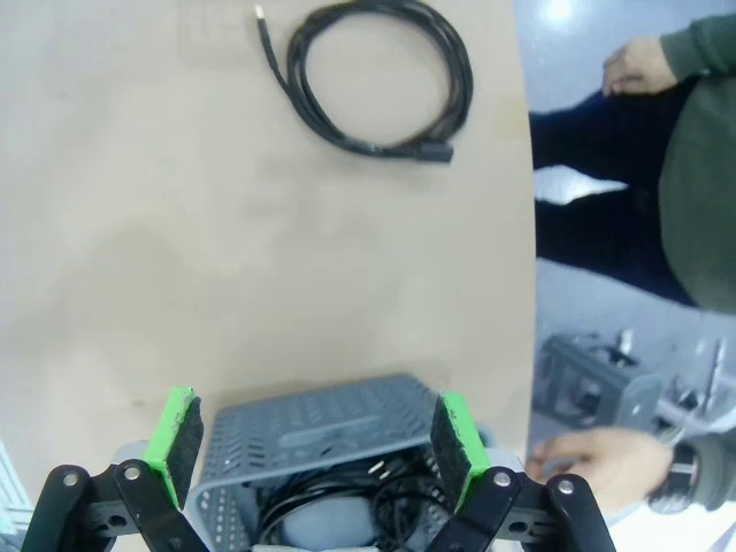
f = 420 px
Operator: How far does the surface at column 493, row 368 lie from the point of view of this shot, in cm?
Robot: 42.3 cm.
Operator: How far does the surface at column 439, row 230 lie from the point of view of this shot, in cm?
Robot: 37.6 cm.
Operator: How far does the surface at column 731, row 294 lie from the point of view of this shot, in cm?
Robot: 37.1 cm.
